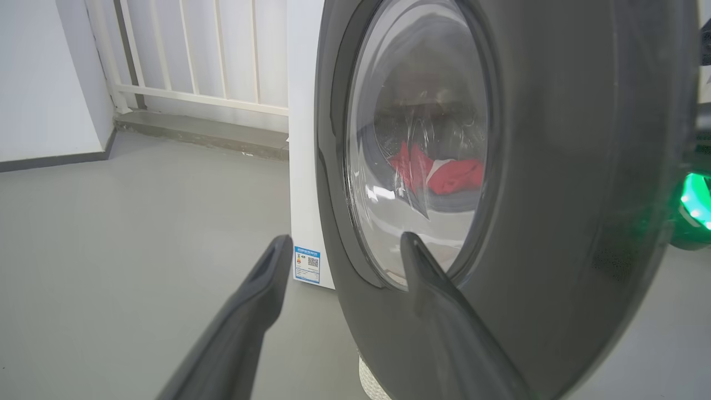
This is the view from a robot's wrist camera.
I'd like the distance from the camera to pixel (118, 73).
~1.27 m
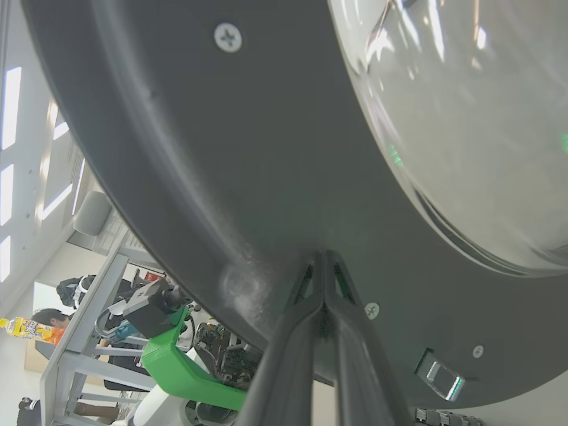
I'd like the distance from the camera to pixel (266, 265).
~0.11 m
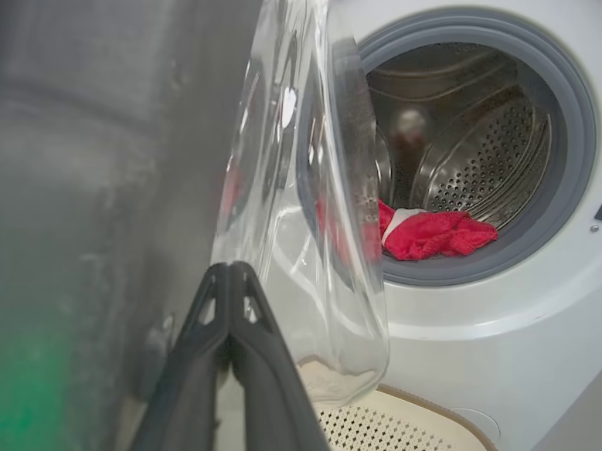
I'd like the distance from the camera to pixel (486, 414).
~0.59 m
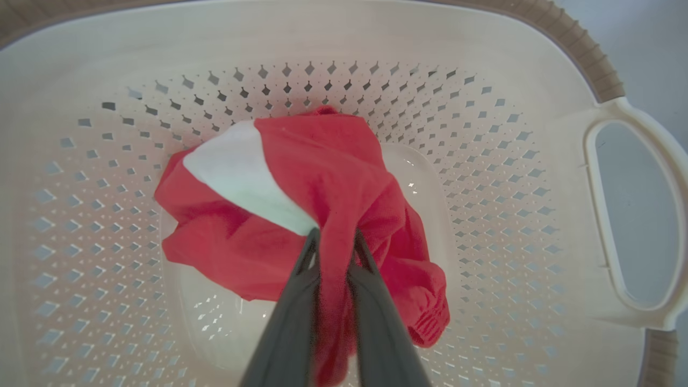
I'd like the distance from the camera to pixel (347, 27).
~0.14 m
